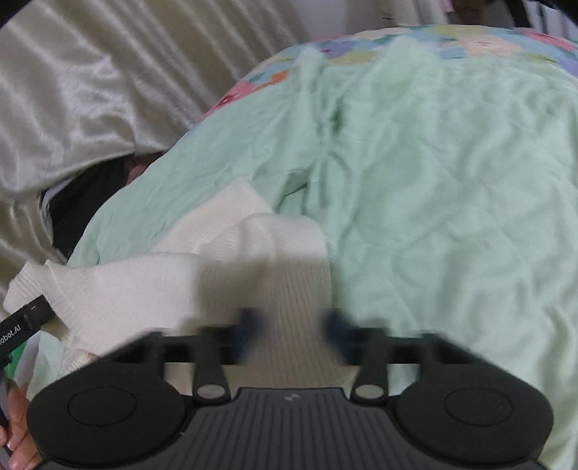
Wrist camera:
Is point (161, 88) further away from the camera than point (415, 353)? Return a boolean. true
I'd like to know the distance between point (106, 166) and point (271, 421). around 77.3 cm
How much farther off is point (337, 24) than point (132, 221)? around 59.7 cm
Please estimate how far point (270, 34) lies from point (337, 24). around 34.8 cm
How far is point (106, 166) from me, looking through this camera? around 58.4 cm
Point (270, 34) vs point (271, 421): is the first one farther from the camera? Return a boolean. true
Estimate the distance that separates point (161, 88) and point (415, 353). around 100.0 cm
